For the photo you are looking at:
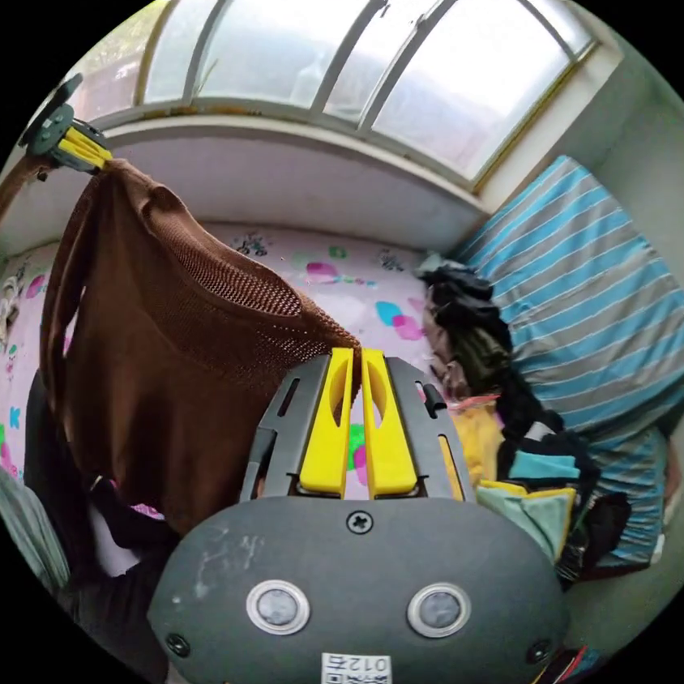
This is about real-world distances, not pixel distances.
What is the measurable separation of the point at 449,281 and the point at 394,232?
0.51 metres

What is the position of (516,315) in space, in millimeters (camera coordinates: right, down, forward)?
(912, -142, 969)

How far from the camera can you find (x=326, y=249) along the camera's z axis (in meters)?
1.09

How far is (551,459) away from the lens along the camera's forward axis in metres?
0.53

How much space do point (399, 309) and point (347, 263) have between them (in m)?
0.34

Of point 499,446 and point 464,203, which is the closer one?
point 499,446

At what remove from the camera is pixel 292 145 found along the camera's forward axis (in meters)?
0.71

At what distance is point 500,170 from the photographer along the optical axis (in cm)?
98.8

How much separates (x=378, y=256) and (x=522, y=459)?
3.864 feet

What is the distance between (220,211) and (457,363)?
4.184 feet

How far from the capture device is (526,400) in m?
0.85

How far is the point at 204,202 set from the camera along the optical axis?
82.0cm

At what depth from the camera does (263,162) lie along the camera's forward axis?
0.75 m

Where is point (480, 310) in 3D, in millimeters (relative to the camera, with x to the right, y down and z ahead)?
(590, -136, 857)

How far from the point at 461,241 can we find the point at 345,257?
34.00 inches

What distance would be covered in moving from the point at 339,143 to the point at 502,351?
113.4 centimetres

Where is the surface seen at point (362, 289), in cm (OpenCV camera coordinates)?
(9.3, -23.9, 102.0)

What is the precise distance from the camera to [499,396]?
0.85 metres

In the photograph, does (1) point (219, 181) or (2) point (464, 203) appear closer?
(1) point (219, 181)

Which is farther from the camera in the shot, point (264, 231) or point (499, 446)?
point (264, 231)

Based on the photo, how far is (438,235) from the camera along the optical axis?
4.188 ft
